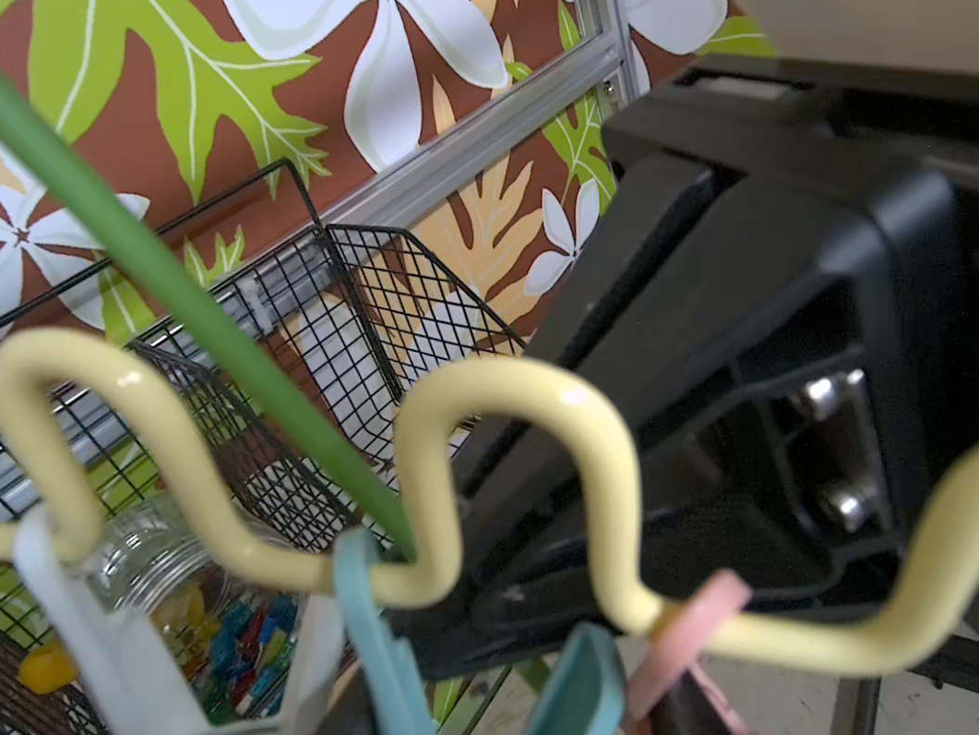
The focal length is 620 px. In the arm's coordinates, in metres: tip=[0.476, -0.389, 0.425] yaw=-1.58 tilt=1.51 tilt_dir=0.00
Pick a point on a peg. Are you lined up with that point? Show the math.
Peg: at (396, 691)
Where the gripper would land, going straight down: (527, 694)
Offset right in the picture ≈ -0.012 m
Offset up in the picture ≈ -0.009 m
Picture right, in the arm's axes = (cos(yaw), sin(yaw)) = (cos(-1.58), sin(-1.58)) = (-0.009, -1.000)
Picture up, in the arm's axes = (-sin(yaw), cos(yaw)) = (1.000, -0.009)
Move = offset right * picture right + offset up * picture up = -0.012 * (-0.009, -1.000) + (-0.009) * (1.000, -0.009) = (-0.009, 0.012) m
Goal = tip + move = (0.476, -0.389) + (-0.009, 0.012) = (0.467, -0.377) m
Distance to move = sqrt((-0.009)^2 + 0.012^2) = 0.015 m
Lined up (within 0.02 m)? 0.015 < 0.02, so yes
